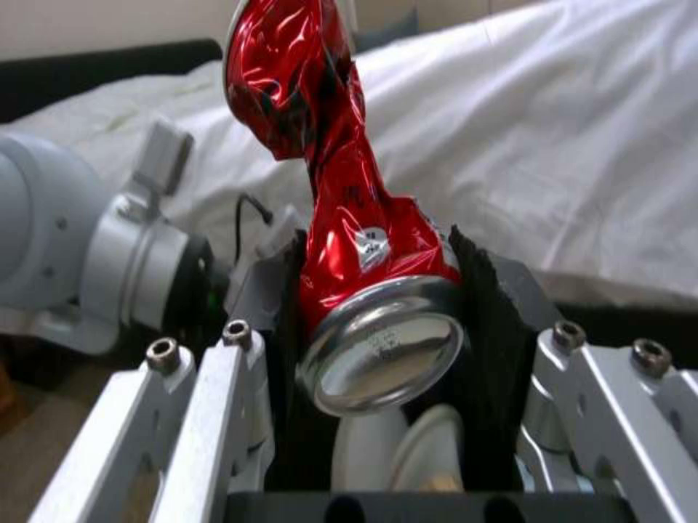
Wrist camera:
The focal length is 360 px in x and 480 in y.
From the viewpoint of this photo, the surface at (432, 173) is 36.7 centimetres away.
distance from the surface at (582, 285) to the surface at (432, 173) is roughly 15.9 centimetres
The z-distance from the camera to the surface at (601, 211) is 30.3 centimetres.
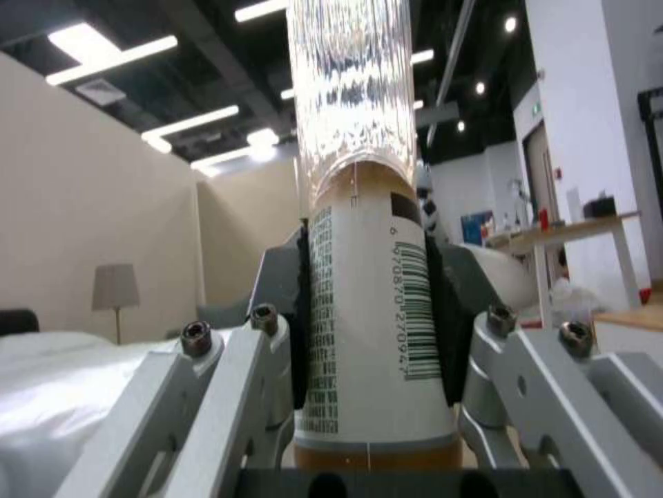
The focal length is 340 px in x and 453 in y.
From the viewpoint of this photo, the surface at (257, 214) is 364.4 centimetres away.
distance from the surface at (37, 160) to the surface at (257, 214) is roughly 184.4 centimetres
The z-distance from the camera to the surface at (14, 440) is 49.7 centimetres.
